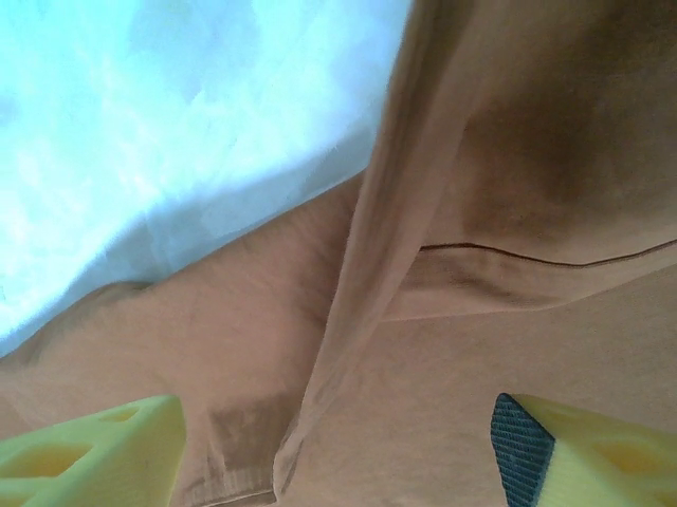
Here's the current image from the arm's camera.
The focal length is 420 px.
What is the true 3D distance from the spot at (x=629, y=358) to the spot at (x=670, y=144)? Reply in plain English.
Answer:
Close to 80 mm.
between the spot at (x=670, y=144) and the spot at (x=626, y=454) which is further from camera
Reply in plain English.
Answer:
The spot at (x=670, y=144) is further away.
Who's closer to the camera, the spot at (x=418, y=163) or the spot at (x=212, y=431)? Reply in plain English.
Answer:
The spot at (x=418, y=163) is nearer.
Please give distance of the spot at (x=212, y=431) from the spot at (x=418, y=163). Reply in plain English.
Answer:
Best guess: 241 mm.
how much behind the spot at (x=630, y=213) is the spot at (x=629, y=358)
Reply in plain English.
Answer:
I'd say 28 mm.
